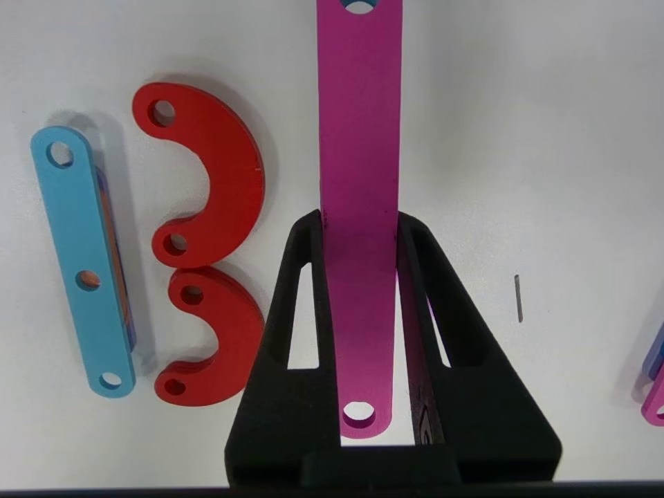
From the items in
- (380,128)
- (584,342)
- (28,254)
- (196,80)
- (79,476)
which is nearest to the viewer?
(380,128)

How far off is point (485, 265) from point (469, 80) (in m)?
0.076

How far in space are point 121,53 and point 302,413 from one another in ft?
0.475

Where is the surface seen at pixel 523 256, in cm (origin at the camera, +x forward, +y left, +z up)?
(19.1, -8.2, -0.3)

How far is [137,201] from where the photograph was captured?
0.578 feet

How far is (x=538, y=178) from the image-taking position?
0.581 ft

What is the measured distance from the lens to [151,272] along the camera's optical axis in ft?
0.620

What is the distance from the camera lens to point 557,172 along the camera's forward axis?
17.6 cm

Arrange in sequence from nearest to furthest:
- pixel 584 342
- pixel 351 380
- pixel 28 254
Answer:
pixel 351 380 → pixel 28 254 → pixel 584 342

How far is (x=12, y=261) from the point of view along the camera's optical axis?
7.32 inches

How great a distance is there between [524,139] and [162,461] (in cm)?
23.2

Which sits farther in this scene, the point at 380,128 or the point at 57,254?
the point at 57,254

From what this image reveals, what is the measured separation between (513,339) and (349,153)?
0.140 metres

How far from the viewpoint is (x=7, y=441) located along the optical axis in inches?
8.83

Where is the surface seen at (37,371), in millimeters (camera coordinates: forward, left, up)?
(208, 139, -58)

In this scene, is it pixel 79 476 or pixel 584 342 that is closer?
pixel 584 342

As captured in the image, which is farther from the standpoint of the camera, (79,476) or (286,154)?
(79,476)

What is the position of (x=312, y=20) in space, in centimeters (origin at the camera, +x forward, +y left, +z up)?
(15.3, 0.7, 7.9)

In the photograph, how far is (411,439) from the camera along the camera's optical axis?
230 mm

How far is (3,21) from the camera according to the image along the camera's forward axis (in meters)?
0.151

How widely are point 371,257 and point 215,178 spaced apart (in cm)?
7.4

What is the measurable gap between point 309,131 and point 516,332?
131 millimetres

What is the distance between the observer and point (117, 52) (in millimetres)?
155
